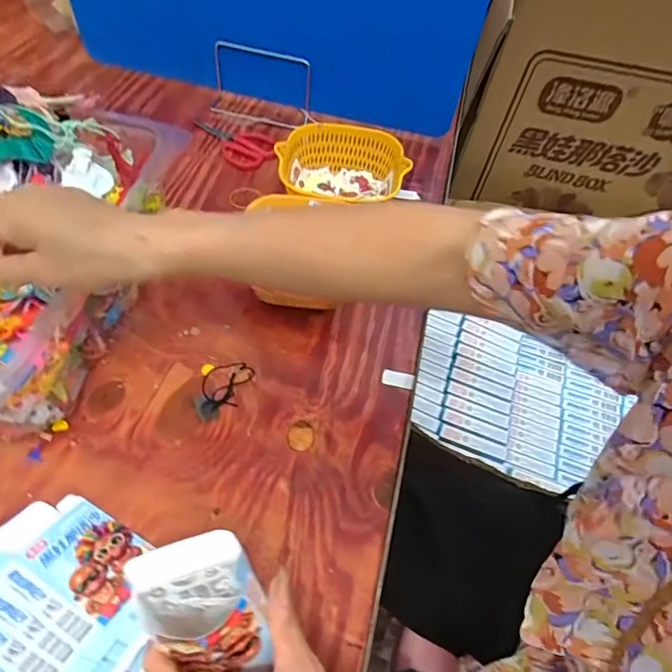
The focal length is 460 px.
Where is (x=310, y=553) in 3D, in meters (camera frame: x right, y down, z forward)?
(-0.022, 0.179, 0.370)

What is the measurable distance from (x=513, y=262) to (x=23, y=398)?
1.202 ft

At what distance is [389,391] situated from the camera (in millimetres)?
471

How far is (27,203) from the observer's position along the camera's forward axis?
0.280 metres

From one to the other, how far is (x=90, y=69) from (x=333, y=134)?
434 mm

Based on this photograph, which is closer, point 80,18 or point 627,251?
point 627,251

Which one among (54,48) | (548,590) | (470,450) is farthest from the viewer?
(54,48)

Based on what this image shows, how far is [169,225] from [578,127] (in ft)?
2.260

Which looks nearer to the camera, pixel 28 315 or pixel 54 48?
pixel 28 315

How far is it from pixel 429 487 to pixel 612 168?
0.599 m

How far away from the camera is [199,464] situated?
1.326 feet

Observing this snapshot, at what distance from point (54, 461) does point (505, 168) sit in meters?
0.782

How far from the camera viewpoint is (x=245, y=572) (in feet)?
0.859

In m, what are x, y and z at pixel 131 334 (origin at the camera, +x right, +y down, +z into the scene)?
(-0.216, -0.001, 0.478)

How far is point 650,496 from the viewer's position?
0.226 meters

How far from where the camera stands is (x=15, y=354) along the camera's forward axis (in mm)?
387

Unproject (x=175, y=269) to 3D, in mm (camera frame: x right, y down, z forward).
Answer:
(-109, -44, 310)

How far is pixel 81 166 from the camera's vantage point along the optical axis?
17.13 inches

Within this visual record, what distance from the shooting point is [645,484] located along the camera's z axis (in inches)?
9.01

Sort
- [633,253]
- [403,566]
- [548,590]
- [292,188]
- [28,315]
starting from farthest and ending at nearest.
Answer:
[292,188] > [403,566] > [28,315] > [548,590] > [633,253]

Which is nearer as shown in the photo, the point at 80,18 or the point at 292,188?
the point at 292,188

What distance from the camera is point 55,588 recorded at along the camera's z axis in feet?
1.029

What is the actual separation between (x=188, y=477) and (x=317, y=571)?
0.137 metres
